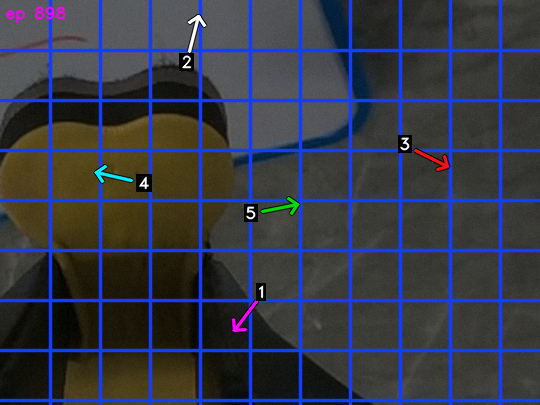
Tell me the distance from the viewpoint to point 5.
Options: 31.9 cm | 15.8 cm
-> 31.9 cm
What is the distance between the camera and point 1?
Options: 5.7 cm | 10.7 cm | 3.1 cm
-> 10.7 cm
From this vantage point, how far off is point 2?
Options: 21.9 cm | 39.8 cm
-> 21.9 cm
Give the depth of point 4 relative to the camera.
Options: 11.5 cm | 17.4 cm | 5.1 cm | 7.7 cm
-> 11.5 cm
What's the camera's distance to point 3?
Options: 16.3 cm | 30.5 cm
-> 30.5 cm
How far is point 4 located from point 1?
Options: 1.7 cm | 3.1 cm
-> 3.1 cm
